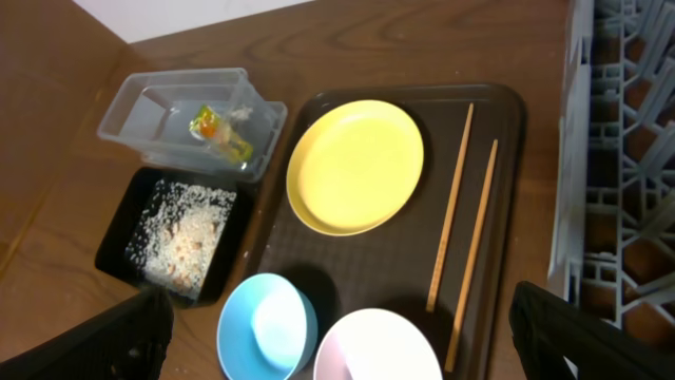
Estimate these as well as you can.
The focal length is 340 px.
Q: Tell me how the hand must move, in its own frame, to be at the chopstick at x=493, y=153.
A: 6.6 in right; 1.8 in down; 10.9 in forward.
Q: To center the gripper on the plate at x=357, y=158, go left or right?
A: Right.
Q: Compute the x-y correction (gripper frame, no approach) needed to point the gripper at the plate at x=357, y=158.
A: 1.1 in right; 3.1 in down.
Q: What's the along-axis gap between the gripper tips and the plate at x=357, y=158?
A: 13.7 in.
